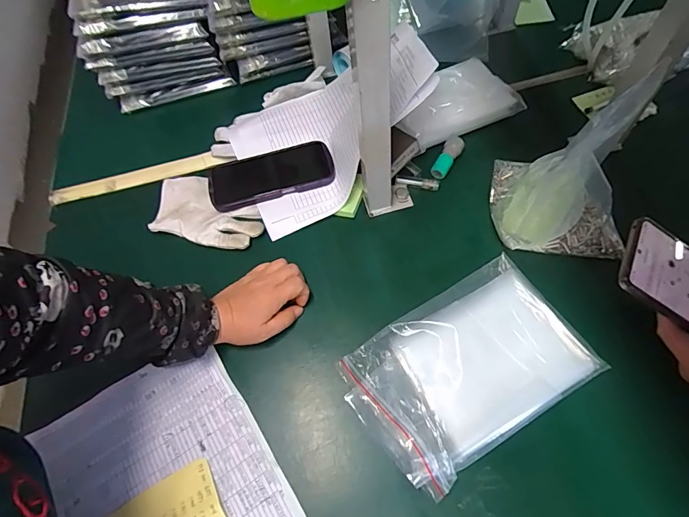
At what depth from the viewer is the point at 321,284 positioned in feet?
1.631

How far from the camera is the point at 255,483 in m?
0.397

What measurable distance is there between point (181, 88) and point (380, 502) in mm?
688

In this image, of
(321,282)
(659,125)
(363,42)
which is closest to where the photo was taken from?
(363,42)

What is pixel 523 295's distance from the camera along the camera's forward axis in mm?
453

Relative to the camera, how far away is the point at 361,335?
0.454 metres

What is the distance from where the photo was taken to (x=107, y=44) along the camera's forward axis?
62.9 cm

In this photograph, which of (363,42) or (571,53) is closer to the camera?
(363,42)

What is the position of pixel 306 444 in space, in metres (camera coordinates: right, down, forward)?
(-0.038, 0.185, 0.408)

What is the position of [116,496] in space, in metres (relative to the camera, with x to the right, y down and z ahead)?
(-0.224, 0.234, 0.404)

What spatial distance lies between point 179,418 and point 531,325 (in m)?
0.385

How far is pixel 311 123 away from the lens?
628 millimetres

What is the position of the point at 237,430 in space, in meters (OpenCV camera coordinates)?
(-0.110, 0.176, 0.422)

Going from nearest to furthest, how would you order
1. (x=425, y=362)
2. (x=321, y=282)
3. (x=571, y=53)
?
(x=425, y=362) < (x=321, y=282) < (x=571, y=53)

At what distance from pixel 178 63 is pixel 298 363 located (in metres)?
0.541

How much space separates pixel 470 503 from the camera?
374mm

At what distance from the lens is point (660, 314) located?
1.286 feet

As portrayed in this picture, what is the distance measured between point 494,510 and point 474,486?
2.4 centimetres

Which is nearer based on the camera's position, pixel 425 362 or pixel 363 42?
pixel 363 42

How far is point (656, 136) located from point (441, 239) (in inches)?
15.34

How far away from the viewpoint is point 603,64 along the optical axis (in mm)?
627

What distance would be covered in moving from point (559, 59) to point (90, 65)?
0.748 metres

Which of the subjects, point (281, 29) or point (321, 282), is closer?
point (321, 282)
